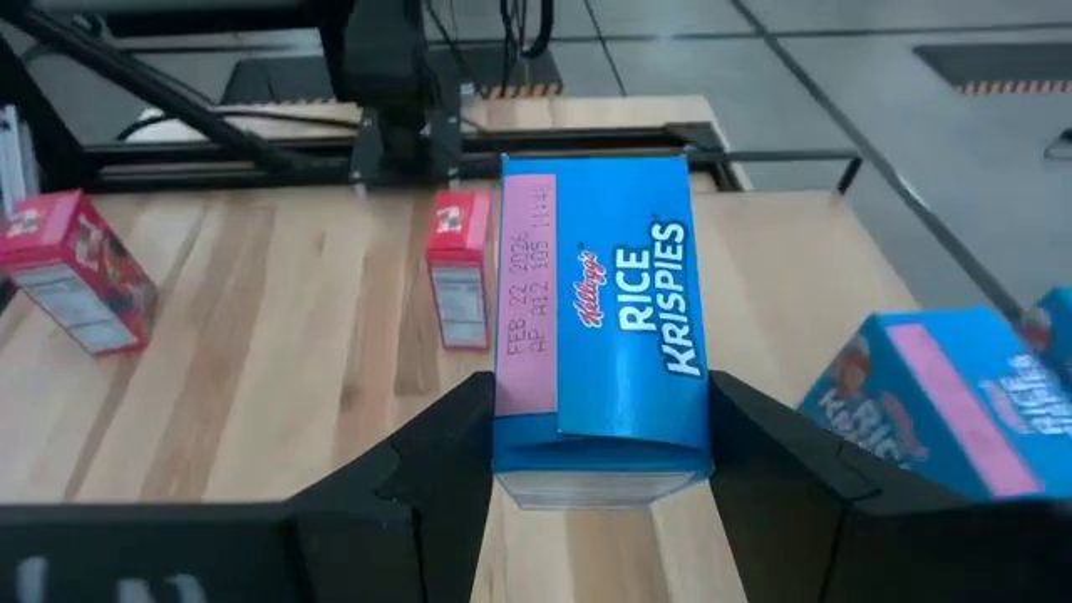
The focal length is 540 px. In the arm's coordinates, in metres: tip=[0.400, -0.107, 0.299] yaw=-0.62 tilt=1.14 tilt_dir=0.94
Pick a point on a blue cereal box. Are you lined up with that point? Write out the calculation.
Blue cereal box: at (1047, 319)
Going straight down, the gripper lands at: (595, 397)
Gap right in the image ≈ 0.167 m
Gap up in the image ≈ 0.065 m
Image right, in the arm's axes = (cos(yaw), sin(yaw)) = (cos(-0.62), sin(-0.62)) = (0.814, -0.581)
Image up, in the arm's axes = (-sin(yaw), cos(yaw)) = (0.581, 0.814)
Move = gap right · image right + gap up · image up = 0.167 · (0.814, -0.581) + 0.065 · (0.581, 0.814) = (0.174, -0.044) m
Target = tip + move = (0.400, -0.107) + (0.174, -0.044) = (0.574, -0.151) m
Distance to move = √(0.174² + (-0.044)²) = 0.179 m
Lined up (within 0.02 m)? 0.179 ≥ 0.02, so no
